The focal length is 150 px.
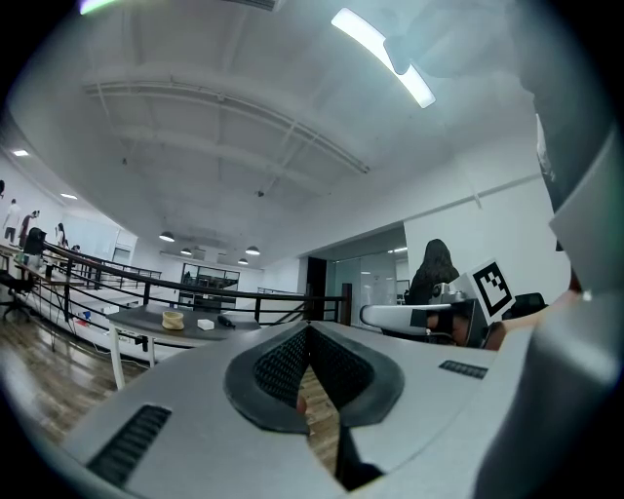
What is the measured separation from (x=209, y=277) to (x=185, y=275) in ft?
4.222

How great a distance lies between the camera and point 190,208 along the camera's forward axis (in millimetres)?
4520

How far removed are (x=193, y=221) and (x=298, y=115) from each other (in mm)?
6233

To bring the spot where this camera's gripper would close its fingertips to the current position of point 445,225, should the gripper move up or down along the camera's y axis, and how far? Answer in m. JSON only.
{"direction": "up", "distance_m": 0.360}

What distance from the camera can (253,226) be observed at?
5939 millimetres

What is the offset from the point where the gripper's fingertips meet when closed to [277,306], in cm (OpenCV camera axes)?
(-78.4, 131.9, 328.7)

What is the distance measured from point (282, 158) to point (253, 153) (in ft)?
2.007

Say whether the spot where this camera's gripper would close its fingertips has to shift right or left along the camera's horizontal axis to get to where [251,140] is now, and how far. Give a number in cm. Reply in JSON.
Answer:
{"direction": "left", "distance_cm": 112.3}

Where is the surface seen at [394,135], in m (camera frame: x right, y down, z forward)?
(1.386, -1.868, 1.840)

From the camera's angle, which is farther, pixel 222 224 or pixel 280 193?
pixel 222 224

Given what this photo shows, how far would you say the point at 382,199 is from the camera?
2282 millimetres

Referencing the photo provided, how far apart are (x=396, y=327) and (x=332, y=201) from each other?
3.595m

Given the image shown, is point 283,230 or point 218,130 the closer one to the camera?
point 218,130

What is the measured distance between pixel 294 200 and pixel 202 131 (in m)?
2.888

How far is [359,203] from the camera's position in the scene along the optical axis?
273.7cm

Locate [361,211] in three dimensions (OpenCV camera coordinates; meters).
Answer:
(0.988, -0.730, 2.665)

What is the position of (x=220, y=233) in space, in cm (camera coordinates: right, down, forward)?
(-435.6, -82.8, 658.6)

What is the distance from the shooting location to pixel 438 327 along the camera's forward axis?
0.390 feet

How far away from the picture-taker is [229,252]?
7.127 m

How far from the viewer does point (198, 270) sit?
653.7 centimetres

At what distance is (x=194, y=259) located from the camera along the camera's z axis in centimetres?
637.6

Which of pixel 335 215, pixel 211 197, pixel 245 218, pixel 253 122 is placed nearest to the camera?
pixel 253 122

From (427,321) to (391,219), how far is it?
2.344 m

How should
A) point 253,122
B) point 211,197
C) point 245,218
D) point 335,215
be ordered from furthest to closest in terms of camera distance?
point 245,218 → point 211,197 → point 335,215 → point 253,122

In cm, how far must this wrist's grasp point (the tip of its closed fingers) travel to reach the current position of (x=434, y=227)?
218.1

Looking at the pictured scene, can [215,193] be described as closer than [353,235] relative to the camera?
No

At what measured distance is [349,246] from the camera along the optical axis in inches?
154.67
